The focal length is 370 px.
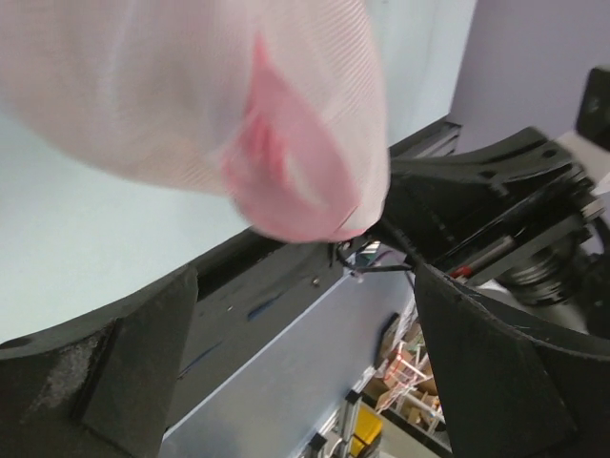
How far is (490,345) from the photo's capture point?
0.287 feet

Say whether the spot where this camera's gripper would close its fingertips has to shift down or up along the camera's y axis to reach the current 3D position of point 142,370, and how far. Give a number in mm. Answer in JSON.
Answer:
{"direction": "down", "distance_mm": 20}

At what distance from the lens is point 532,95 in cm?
59.8

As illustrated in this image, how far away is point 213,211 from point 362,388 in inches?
29.68

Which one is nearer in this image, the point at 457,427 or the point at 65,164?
the point at 457,427

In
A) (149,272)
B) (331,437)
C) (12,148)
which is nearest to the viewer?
(12,148)

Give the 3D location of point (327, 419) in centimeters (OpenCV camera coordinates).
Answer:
(3.8, 37.7, 74.6)

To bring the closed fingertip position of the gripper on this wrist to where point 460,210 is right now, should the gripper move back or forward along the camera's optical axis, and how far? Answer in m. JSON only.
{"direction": "forward", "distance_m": 0.074}

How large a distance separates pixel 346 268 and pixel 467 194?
0.297 m

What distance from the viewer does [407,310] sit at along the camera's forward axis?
0.928 m

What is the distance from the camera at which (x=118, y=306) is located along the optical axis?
0.330ft

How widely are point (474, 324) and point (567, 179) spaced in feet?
0.497

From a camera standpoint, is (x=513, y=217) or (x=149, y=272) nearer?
(x=513, y=217)

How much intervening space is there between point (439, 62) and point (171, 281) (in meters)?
0.509

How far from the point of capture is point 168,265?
0.871 feet

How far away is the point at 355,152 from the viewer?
0.120 metres

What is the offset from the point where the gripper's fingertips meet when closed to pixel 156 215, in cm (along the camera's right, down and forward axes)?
(-9.6, -2.9, 9.1)

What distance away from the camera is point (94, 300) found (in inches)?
9.01

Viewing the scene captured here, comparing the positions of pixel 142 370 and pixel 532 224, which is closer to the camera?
pixel 142 370

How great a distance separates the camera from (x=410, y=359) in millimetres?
4031

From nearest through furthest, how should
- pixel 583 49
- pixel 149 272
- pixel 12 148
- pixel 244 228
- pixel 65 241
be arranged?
pixel 12 148 → pixel 65 241 → pixel 149 272 → pixel 244 228 → pixel 583 49

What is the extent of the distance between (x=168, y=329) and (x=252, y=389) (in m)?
0.351

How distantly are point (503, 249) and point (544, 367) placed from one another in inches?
6.52

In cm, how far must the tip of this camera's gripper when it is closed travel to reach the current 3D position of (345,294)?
41.0

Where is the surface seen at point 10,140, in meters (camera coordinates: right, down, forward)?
(-0.132, -0.040, 0.164)

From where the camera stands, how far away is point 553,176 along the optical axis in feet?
0.658

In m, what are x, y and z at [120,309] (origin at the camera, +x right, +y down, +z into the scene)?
(-0.050, 0.021, 0.098)
